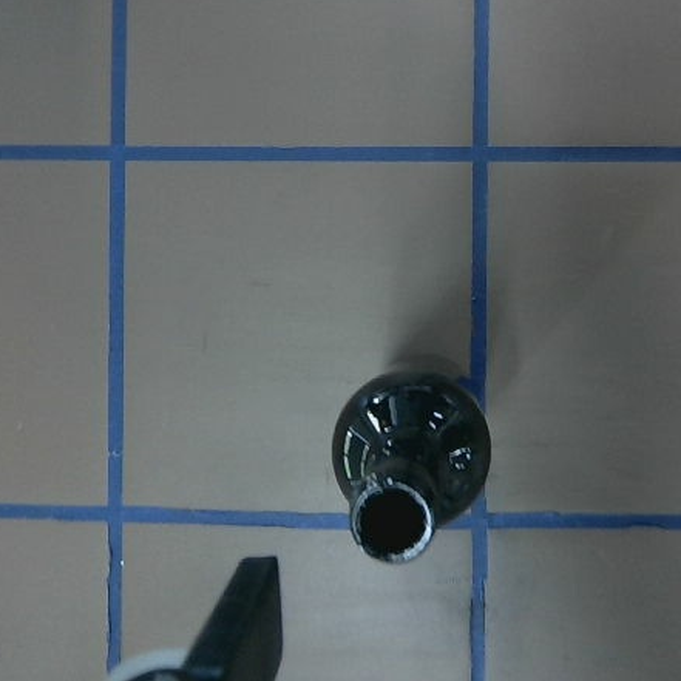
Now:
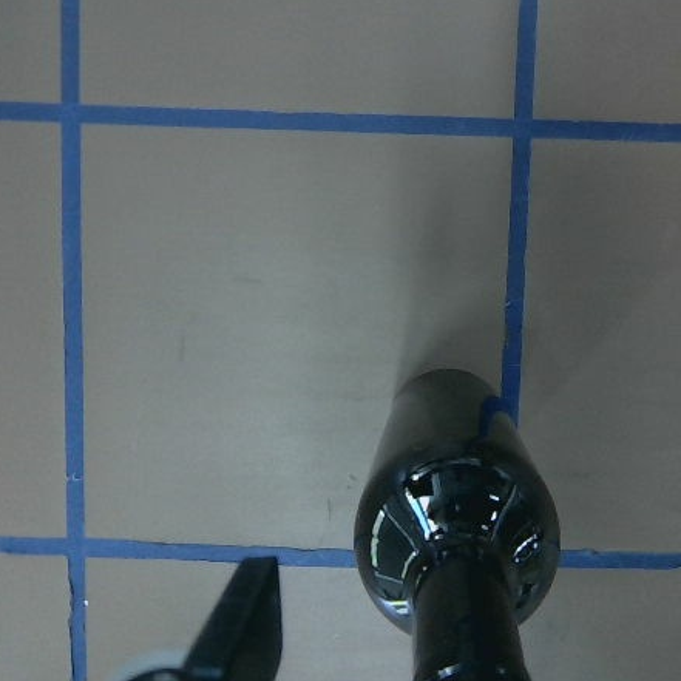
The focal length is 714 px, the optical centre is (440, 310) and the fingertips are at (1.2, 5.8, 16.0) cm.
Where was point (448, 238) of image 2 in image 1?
[422, 245]
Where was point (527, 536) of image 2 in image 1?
[460, 446]
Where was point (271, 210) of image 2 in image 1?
[277, 227]
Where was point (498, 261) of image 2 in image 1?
[464, 263]
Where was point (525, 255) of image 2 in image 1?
[486, 258]
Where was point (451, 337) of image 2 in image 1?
[427, 327]
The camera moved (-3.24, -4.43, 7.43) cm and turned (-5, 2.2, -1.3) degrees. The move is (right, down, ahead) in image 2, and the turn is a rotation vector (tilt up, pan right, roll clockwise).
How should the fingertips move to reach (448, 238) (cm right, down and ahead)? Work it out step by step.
Match in image 1: (422, 245)
Lens distortion: small
With the camera's turn undone = (422, 245) rotated by (5, -2.2, 1.3) degrees = (396, 181)
Disparity in y = 181 - 238 = -57 px
Pixels from centre = 181 - 310 = -129 px
Depth = (focal length × move down - pixels from centre × move ahead) / disparity = (714 × (-4.43) - (-129) × 7.43) / (-57) = (-3163.02 - (-958.47)) / (-57) = -2204.55 / (-57) = 38.7 cm
Right of the camera = (x - centre x) × depth / focal length = (448 - 440) × 38.7 / 714 = 0.4 cm
Down from the camera = (y - centre y) × depth / focal length = (238 - 310) × 38.7 / 714 = -3.9 cm
From the fingertips = (right, down, depth) - fingertips = (0.4, -3.9, 38.7) - (1.2, 5.8, 16.0) = (-0.8, -9.7, 22.7) cm
Would the fingertips close on that exact spot? no
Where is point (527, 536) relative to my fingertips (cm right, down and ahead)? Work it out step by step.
Match in image 1: (460, 446)
Lens distortion: small
With the camera's turn undone = (460, 446) rotated by (5, -2.2, 1.3) degrees = (430, 382)
Disparity in y = 382 - 536 = -154 px
Pixels from centre = 382 - 310 = 72 px
Depth = (focal length × move down - pixels from centre × move ahead) / disparity = (714 × (-4.43) - 72 × 7.43) / (-154) = (-3163.02 - 534.96) / (-154) = -3697.98 / (-154) = 24.0 cm
Right of the camera = (x - centre x) × depth / focal length = (527 - 440) × 24.0 / 714 = 2.9 cm
Down from the camera = (y - centre y) × depth / focal length = (536 - 310) × 24.0 / 714 = 7.6 cm
From the fingertips = (right, down, depth) - fingertips = (2.9, 7.6, 24.0) - (1.2, 5.8, 16.0) = (1.7, 1.8, 8.0) cm
Would the fingertips close on that exact spot? no
